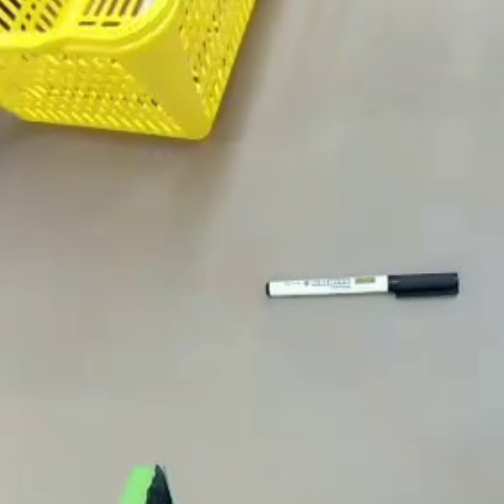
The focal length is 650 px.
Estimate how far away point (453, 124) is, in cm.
49.1
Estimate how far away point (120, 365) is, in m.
0.472
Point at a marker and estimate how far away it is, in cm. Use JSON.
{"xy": [401, 283], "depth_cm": 45.1}
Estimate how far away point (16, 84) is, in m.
0.438
